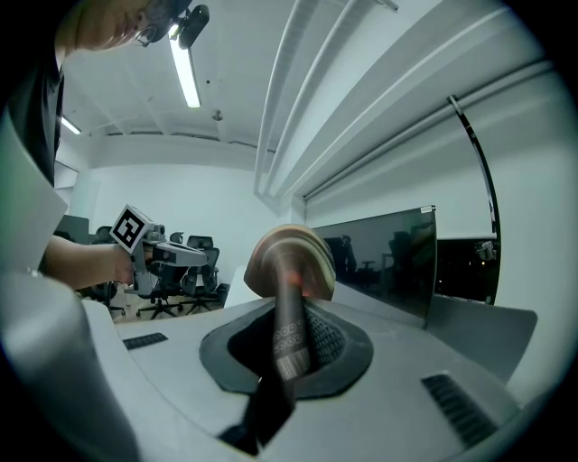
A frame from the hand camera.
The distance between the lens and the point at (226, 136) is 236.0 centimetres.
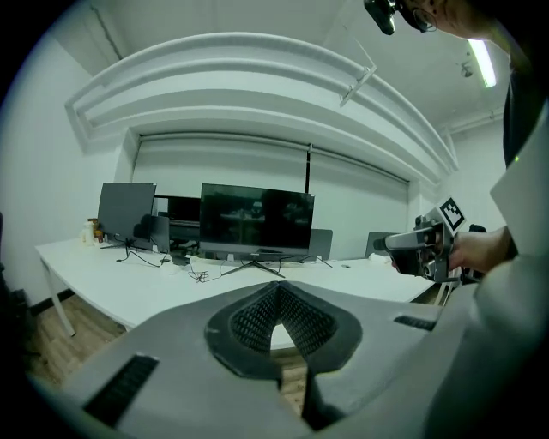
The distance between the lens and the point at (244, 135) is 103.5 centimetres.
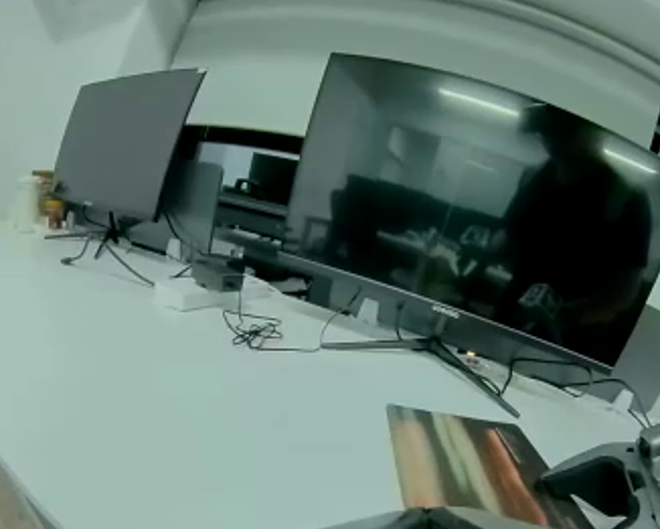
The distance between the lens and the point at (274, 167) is 110.5 centimetres.
